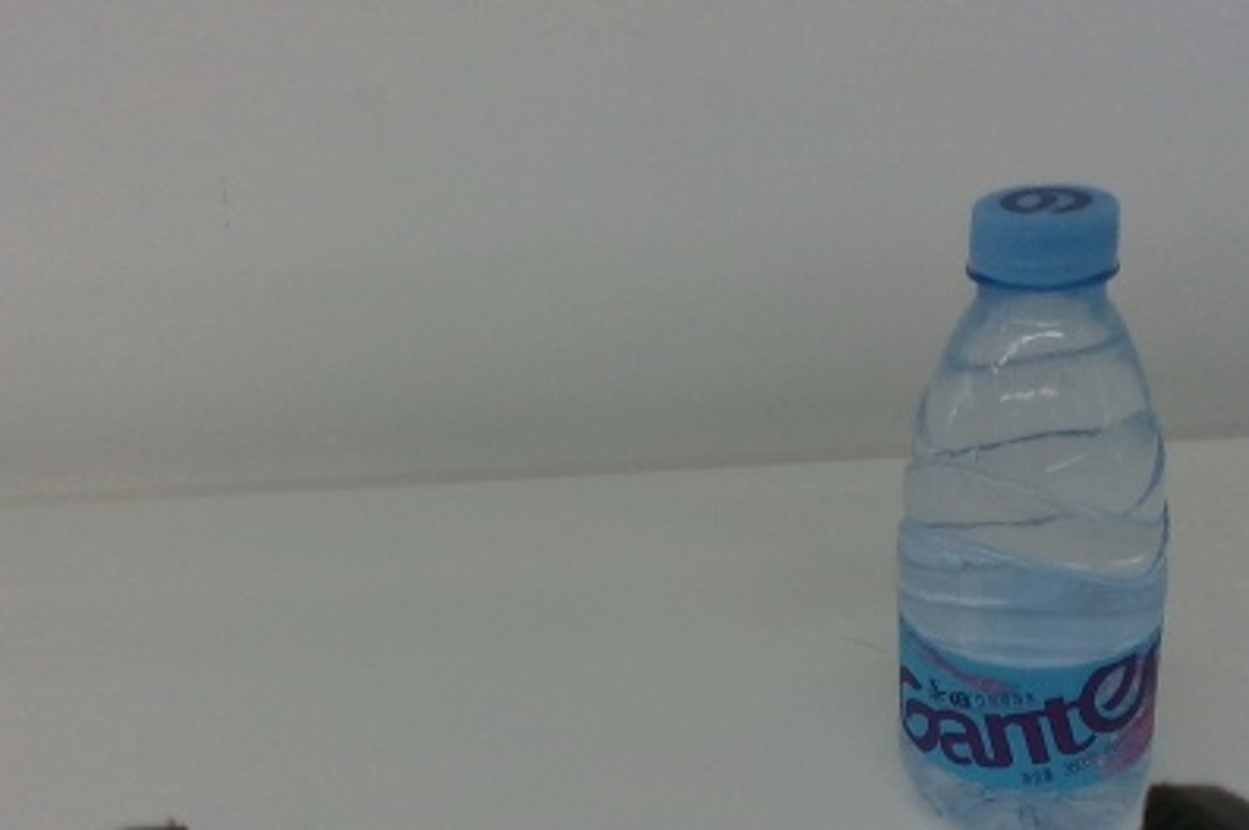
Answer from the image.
Operator: Which way, left or right, should you tell someone standing behind the camera and facing the same way to turn so the blue cap near x=1046, y=224 is straight ahead?
A) left
B) right
Robot: B
Operator: From one position equally far from both, which of the blue cap near x=1046, y=224 or the bottle near x=1033, y=539 would still fit entirely in the frame at a tighter zoom?
A) the bottle
B) the blue cap
Robot: B
